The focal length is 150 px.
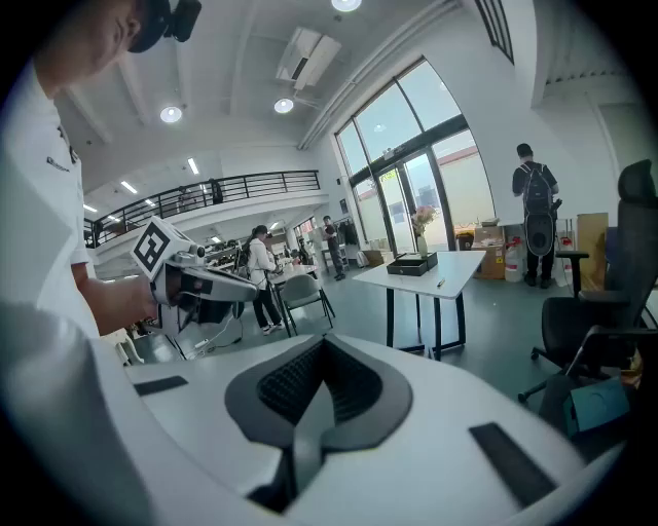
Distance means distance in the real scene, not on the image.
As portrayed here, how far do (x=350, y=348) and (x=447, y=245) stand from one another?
390.4 centimetres

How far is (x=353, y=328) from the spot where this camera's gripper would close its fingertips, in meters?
1.823

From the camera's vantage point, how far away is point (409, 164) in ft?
10.076

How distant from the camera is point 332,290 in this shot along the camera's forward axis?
10.610 feet

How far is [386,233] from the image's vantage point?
4.216 m

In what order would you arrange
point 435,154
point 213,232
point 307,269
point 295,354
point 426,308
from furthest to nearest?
point 213,232
point 435,154
point 307,269
point 426,308
point 295,354

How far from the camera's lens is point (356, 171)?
4.389 m

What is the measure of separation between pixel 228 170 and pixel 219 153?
800mm

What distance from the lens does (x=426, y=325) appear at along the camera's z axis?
4.474 feet

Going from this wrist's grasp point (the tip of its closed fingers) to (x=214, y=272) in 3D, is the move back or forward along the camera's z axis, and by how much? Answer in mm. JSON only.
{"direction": "forward", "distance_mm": 109}

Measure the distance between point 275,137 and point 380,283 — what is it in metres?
5.979

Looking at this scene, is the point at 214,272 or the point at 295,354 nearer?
the point at 295,354

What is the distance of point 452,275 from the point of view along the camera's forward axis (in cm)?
64.9

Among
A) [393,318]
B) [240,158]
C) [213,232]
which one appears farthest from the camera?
[213,232]

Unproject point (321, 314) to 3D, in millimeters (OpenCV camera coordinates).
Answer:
(-95, 835, 2268)

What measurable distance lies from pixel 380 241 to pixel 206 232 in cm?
561.9

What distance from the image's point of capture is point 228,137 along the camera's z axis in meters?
3.657

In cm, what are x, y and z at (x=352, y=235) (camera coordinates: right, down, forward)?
(77.0, -75.3, 479.0)

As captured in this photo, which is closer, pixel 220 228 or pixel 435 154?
pixel 435 154

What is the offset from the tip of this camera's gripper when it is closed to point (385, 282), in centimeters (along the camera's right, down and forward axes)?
(33.9, 7.6, 75.5)

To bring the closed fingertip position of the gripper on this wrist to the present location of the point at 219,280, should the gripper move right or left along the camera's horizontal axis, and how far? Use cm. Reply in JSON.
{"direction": "left", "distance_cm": 13.4}

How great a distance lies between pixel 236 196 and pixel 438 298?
5.128 meters

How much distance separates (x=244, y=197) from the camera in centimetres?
414.8

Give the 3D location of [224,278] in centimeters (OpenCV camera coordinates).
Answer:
(-13.9, 2.6, 18.7)

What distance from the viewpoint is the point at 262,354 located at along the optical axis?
0.074m

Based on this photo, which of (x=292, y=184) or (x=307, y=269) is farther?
(x=292, y=184)

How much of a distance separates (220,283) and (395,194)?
4.295 meters
